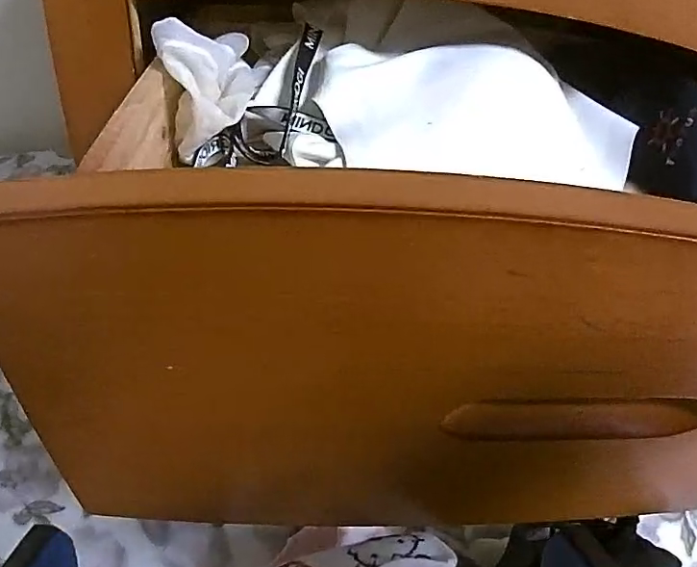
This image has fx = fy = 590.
1. For this image, determine the depth of the spot at pixel (510, 37). [inches] Digits only.
14.0
2. Please compare the spot at pixel (116, 454) and the spot at pixel (196, 216) and say which is nearer to the camera.
spot at pixel (196, 216)
3. Report the depth value at the spot at pixel (240, 178). [inches] Digits only.
5.1
4. Looking at this photo, what's the depth of the spot at pixel (126, 425)? [inches] Digits only.
6.8
